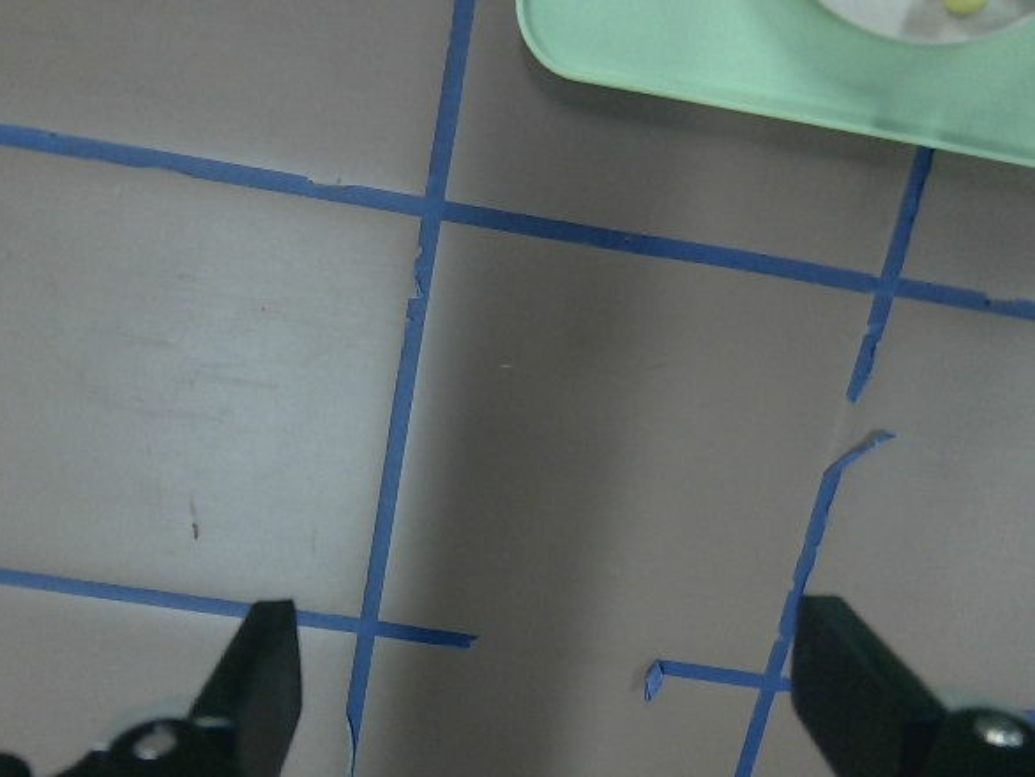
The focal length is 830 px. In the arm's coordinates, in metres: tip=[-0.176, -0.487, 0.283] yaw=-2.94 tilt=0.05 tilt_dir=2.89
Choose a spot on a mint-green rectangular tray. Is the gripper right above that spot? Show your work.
Mint-green rectangular tray: at (765, 57)
Going straight down, the gripper lands at: (495, 374)
Gap right in the image ≈ 0.132 m
Gap up in the image ≈ 0.151 m
Image right, in the arm's axes = (cos(yaw), sin(yaw)) = (cos(-2.94), sin(-2.94)) = (-0.980, -0.200)
Image up, in the arm's axes = (-sin(yaw), cos(yaw)) = (0.200, -0.980)
Move = gap right × image right + gap up × image up = 0.132 × (-0.980, -0.200) + 0.151 × (0.200, -0.980) = (-0.099, -0.174) m
Goal = tip + move = (-0.176, -0.487) + (-0.099, -0.174) = (-0.275, -0.661) m
Distance to move = √((-0.099)² + (-0.174)²) = 0.200 m
Lined up (within 0.02 m)? 0.200 ≥ 0.02, so no
